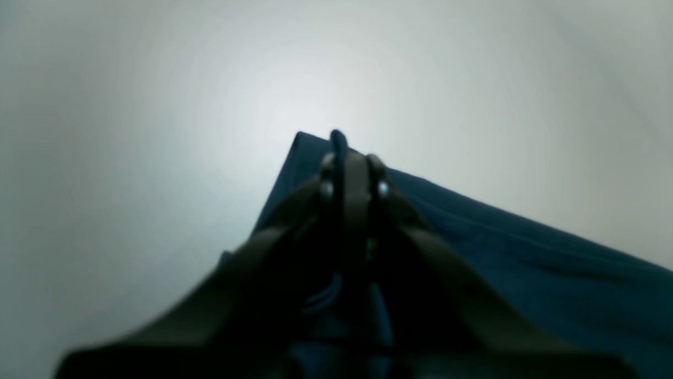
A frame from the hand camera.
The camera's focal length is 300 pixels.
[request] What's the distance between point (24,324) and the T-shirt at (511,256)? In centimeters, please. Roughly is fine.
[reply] 20
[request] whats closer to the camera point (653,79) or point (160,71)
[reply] point (160,71)
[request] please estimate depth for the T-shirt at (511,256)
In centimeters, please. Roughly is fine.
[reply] 15
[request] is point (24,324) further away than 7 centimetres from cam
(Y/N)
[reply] Y
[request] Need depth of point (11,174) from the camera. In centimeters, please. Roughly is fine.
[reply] 12
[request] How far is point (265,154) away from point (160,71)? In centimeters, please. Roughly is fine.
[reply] 6
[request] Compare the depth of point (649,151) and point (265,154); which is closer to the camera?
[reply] point (265,154)
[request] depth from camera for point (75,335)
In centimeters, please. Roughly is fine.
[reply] 11
